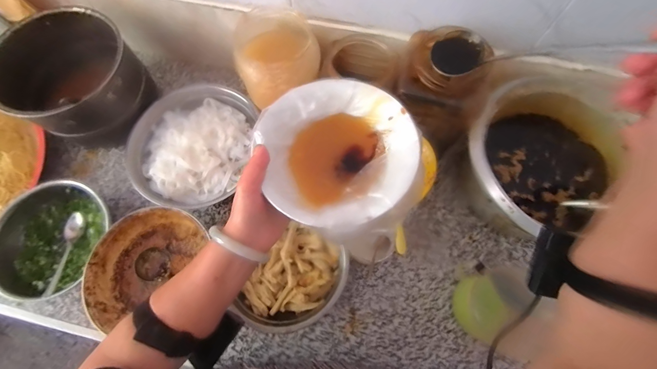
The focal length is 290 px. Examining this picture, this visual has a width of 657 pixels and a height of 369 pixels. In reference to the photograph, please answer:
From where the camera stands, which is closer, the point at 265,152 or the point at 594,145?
the point at 265,152

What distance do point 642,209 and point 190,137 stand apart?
0.630 meters

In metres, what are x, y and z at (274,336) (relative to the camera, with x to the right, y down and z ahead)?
(-0.093, 0.261, 0.502)

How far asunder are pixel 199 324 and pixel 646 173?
0.416 m

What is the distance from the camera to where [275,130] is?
1.189 ft

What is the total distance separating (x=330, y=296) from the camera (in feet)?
1.554

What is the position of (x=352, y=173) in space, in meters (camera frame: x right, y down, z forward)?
(0.031, -0.014, 0.368)

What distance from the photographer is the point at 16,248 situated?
0.514m

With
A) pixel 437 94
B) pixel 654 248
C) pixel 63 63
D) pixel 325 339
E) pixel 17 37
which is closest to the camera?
pixel 654 248

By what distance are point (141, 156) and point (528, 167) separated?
0.715 metres

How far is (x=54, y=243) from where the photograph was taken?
1.822 feet

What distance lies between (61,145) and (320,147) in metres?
0.612

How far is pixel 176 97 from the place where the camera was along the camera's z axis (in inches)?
23.56

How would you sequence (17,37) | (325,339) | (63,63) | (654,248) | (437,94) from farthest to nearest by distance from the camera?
(63,63), (17,37), (325,339), (437,94), (654,248)

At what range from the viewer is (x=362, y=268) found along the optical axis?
529 millimetres

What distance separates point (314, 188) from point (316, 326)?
281 millimetres

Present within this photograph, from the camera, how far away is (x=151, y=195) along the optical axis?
0.560 meters

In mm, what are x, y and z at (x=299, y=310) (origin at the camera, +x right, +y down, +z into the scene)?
(-49, 212, 490)

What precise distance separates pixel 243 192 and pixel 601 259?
1.086 ft

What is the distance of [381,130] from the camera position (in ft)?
1.233

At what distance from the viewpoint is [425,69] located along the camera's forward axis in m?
0.428

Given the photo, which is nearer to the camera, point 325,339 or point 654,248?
point 654,248

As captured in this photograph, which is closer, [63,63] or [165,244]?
[165,244]
